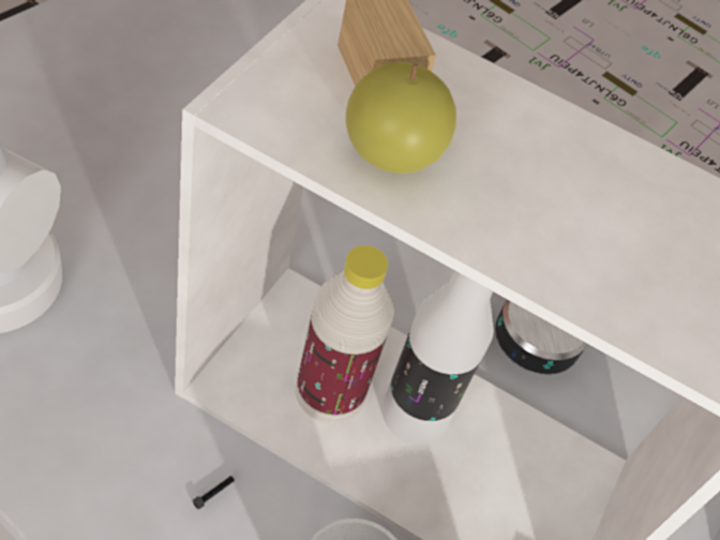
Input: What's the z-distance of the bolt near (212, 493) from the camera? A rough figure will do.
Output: The photo places the bolt near (212, 493) at a depth of 74 centimetres.
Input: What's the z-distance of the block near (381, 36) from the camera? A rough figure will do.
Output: The photo places the block near (381, 36) at a depth of 55 centimetres.
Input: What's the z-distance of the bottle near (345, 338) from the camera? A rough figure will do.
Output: The photo places the bottle near (345, 338) at a depth of 69 centimetres.
